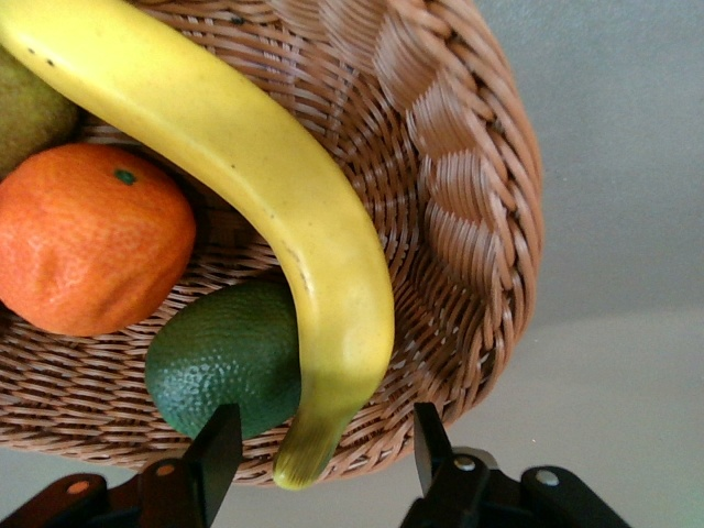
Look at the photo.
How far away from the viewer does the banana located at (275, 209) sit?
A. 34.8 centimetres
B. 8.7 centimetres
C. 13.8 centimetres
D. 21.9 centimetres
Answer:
C
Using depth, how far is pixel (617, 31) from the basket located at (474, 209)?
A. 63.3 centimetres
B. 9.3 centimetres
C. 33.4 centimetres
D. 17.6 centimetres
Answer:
B
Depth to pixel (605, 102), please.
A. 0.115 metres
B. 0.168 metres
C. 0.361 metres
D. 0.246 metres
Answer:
B
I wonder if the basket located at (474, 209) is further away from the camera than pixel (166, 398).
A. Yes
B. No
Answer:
B
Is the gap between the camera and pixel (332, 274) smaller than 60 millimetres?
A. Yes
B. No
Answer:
B
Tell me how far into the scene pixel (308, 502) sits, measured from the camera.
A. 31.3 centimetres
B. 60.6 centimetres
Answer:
A
